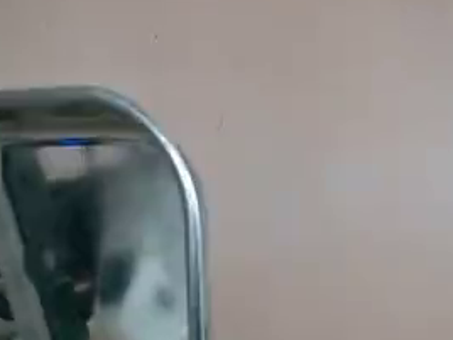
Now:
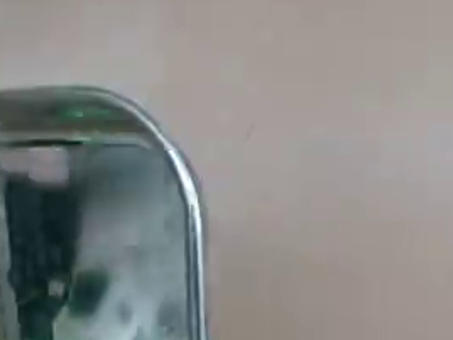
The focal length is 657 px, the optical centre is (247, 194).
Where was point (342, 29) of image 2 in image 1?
[280, 34]
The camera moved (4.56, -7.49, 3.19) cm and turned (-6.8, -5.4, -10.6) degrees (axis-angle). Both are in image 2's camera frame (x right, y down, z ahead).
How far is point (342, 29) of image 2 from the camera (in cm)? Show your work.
Match in image 1: (280, 34)
Lens distortion: small
Corrected for the turn = (280, 34) rotated by (6.8, 5.4, 10.6) degrees = (383, -38)
Parallax in y = -38 - 29 = -67 px
Pixels from centre = -38 - 194 = -232 px
Depth = (focal length · move down - pixels from centre · move ahead) / parallax = (657 · (-7.49) - (-232) · 3.19) / (-67) = (-4920.93 - (-740.08)) / (-67) = -4180.85 / (-67) = 62.4 cm
